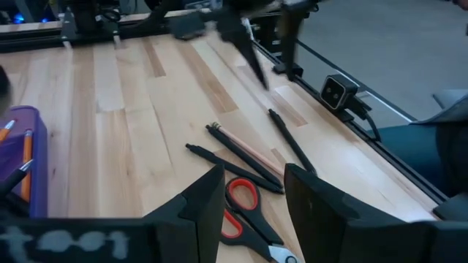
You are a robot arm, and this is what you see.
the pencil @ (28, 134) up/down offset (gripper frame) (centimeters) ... down: 5.4
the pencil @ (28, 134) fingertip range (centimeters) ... 36.1
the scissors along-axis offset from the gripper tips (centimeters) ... 8.8
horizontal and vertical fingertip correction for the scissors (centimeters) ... right: 1.4; down: 12.1
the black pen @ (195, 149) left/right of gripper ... left
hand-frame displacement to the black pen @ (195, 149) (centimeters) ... left: 6.5; down: 7.4; forward: 19.8
